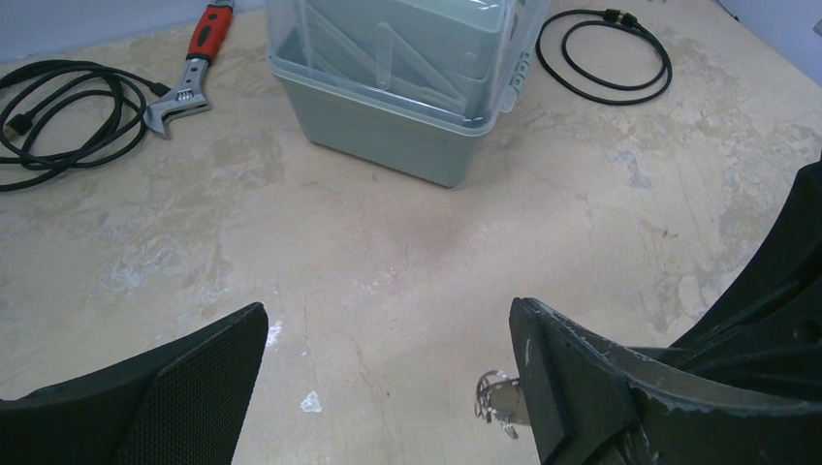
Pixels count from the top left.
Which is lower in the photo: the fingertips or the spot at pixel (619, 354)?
The spot at pixel (619, 354)
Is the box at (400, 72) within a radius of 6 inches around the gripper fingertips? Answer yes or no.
No
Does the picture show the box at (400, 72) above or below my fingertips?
Above
